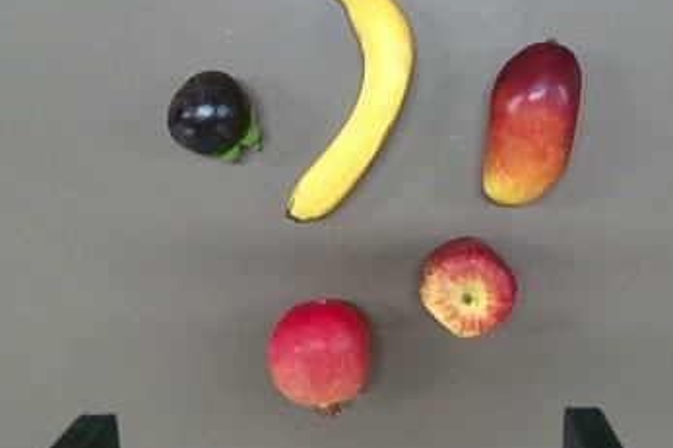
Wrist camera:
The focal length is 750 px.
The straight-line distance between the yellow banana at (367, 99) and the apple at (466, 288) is 152 mm.
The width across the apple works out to 70 mm.
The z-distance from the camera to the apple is 533 mm.
